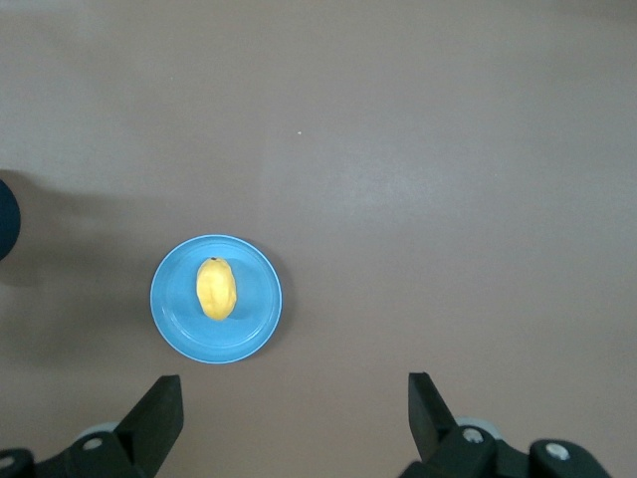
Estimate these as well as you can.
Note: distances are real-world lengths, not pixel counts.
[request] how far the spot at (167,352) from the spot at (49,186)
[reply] 31.2 cm
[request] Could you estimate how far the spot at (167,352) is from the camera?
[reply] 60.6 cm
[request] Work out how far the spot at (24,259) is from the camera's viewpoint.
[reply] 59.0 cm
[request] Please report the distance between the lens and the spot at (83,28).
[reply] 56.9 cm
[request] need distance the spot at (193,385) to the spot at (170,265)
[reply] 19.8 cm
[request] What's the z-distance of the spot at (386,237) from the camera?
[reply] 60.4 cm
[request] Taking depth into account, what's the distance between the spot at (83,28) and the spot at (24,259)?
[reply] 36.2 cm
